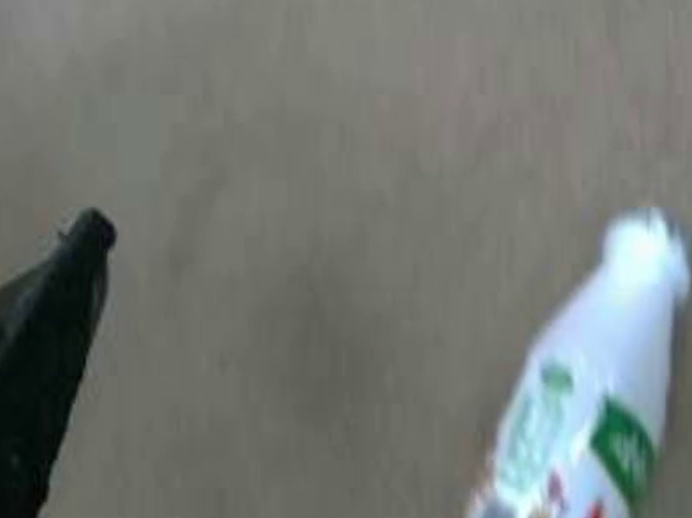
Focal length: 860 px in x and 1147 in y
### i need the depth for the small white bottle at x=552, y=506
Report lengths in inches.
roughly 9.4 inches

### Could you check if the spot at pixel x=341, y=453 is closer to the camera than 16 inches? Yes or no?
yes

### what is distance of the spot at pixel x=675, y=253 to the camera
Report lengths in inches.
roughly 10.5 inches

